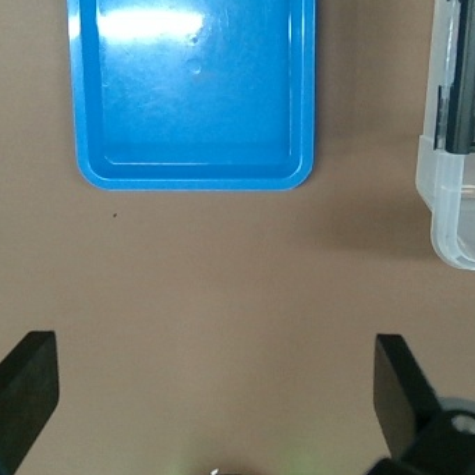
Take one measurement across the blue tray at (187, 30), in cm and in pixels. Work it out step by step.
Actual size ≈ 26.1 cm
Edges: (70, 30), (314, 30)
Size in pixels = 314 − 70 = 244 px
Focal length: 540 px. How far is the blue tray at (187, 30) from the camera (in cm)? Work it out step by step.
Depth = focal length × actual size / size in pixels = 540 × 26.1 / 244 = 57.8 cm
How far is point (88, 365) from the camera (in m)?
0.676
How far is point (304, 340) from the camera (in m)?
0.663
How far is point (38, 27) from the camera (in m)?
0.605
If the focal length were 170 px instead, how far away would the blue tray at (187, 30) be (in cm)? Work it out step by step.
Depth = focal length × actual size / size in pixels = 170 × 26.1 / 244 = 18.2 cm
